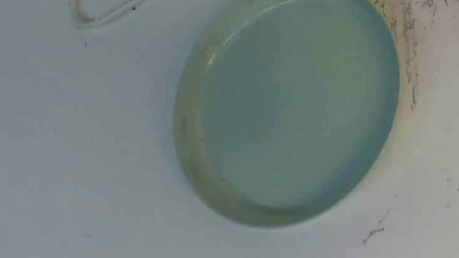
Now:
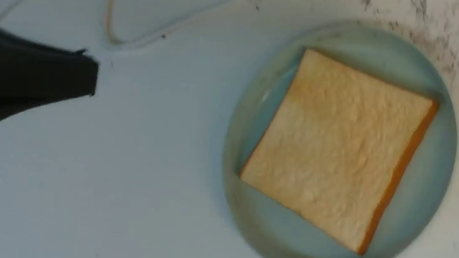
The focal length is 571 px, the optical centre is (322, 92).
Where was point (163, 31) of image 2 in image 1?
[134, 4]
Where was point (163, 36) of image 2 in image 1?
[135, 9]
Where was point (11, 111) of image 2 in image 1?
moved
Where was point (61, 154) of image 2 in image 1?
[46, 143]
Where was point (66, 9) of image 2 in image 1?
out of view
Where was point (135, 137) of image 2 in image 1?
[117, 116]
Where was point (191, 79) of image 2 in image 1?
[168, 50]
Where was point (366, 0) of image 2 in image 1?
out of view
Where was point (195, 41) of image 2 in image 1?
[167, 11]
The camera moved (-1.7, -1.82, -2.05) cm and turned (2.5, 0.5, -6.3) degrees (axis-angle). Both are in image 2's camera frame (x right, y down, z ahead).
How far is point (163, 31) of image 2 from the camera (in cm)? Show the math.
Same point in image 1: (134, 4)
Lens distortion: small
With the camera's turn undone = (134, 4) rotated by (-2.5, -0.5, 6.3) degrees = (139, 9)
Disparity in x = 139 − 163 = -24 px
Pixels from centre = 139 − 322 = -183 px
Depth = (focal length × move right − pixels from centre × move ahead) / disparity = (571 × (-1.7) − (-183) × (-2.05)) / (-24) = (-970.7 − 375.15) / (-24) = -1345.85 / (-24) = 56.1 cm
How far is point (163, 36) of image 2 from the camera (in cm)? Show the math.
Same point in image 1: (135, 9)
Lens distortion: small
With the camera's turn undone = (135, 9) rotated by (-2.5, -0.5, 6.3) degrees = (139, 14)
Disparity in x = 139 − 163 = -24 px
Pixels from centre = 139 − 322 = -183 px
Depth = (focal length × move right − pixels from centre × move ahead) / disparity = (571 × (-1.7) − (-183) × (-2.05)) / (-24) = (-970.7 − 375.15) / (-24) = -1345.85 / (-24) = 56.1 cm
